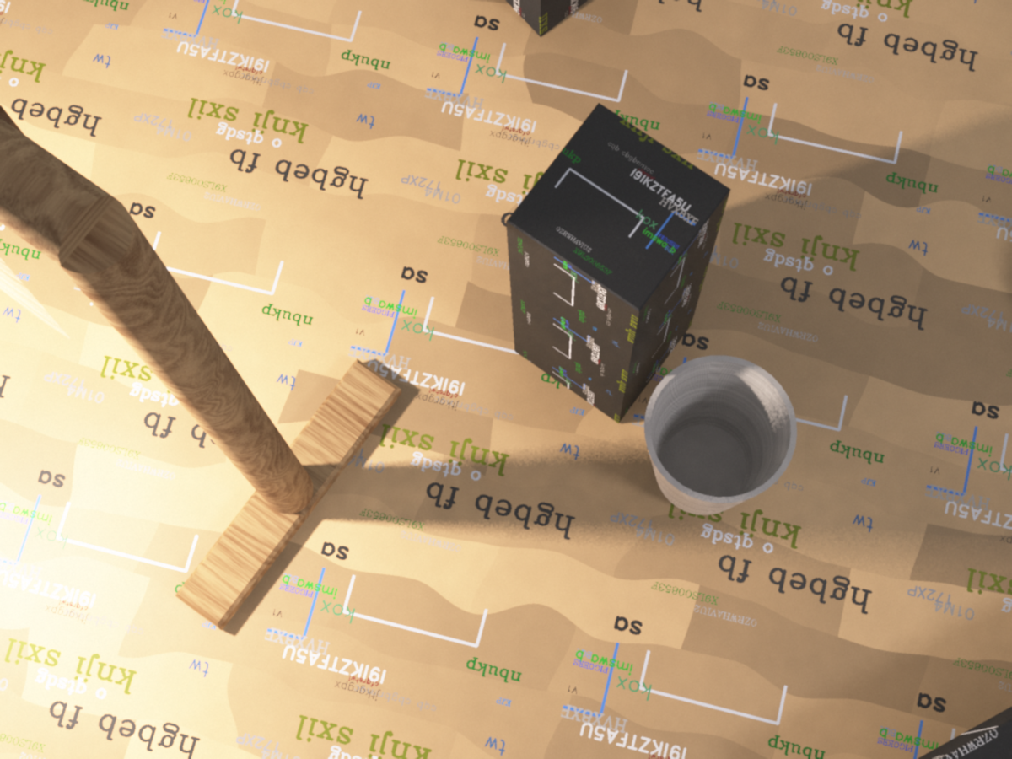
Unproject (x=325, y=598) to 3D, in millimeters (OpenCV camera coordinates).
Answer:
(-97, 117, 848)

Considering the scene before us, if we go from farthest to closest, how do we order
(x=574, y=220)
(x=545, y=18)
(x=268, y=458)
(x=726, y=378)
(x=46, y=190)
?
(x=545, y=18) → (x=726, y=378) → (x=268, y=458) → (x=574, y=220) → (x=46, y=190)

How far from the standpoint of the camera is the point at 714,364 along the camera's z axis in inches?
31.02

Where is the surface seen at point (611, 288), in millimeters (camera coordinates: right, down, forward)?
(45, -39, 680)

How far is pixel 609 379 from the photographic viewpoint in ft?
2.631

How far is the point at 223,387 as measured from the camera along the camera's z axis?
62.3 cm

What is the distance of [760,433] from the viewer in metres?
0.824

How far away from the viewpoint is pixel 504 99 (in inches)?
36.33

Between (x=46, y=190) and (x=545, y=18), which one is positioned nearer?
(x=46, y=190)

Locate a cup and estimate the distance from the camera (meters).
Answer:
(718, 433), 0.862 meters

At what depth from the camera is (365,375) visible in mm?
868

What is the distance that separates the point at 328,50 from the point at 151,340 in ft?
1.415

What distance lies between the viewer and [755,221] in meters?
0.899

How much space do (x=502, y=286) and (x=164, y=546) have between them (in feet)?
0.768

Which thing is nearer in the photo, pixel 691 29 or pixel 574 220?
pixel 574 220

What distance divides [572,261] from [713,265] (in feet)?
0.744

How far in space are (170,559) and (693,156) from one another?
1.212ft

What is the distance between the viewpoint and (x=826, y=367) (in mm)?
875
